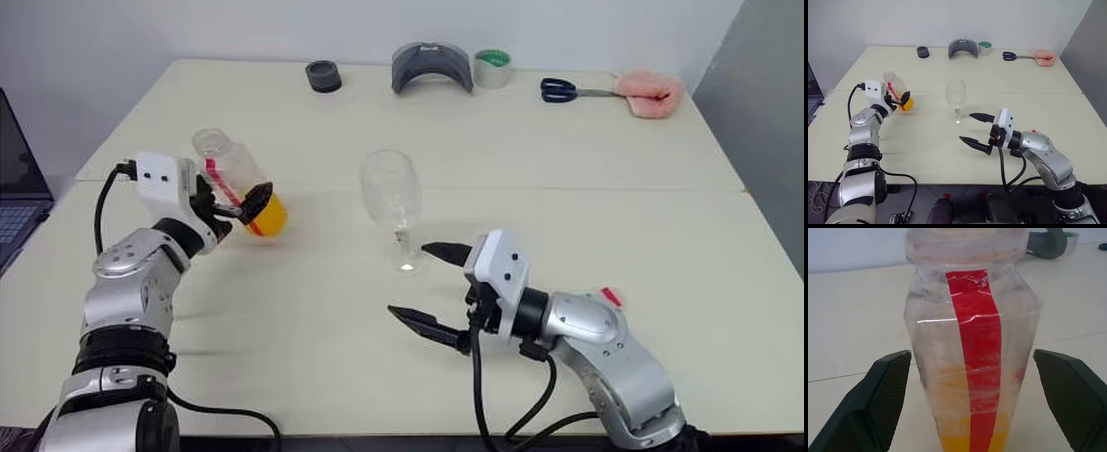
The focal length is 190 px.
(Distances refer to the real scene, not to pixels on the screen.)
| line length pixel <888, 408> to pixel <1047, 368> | 73 mm |
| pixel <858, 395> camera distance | 60 mm |
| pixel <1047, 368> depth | 87 mm |
